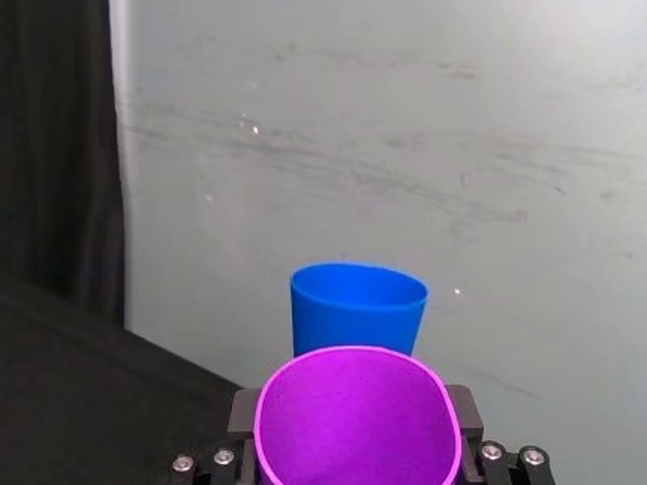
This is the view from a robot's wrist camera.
For this photo, is the spot at pixel (508, 145) or the spot at pixel (225, 220) closer to the camera?
Answer: spot at pixel (508, 145)
How far into the scene is the spot at pixel (32, 458), counting from the camera? [inches] Round it.
Answer: 16
Please estimate how far the spot at pixel (286, 141) lies from the spot at pixel (225, 220). [inches] Round it.
Answer: 7
depth from camera for the spot at pixel (545, 74)
[inches] Round it.
Answer: 23
I need to know which is nearer the camera, the spot at pixel (232, 300) or the spot at pixel (286, 141).
Answer: spot at pixel (286, 141)
Depth to the spot at pixel (285, 238), please. [inches] Round it.
Answer: 32
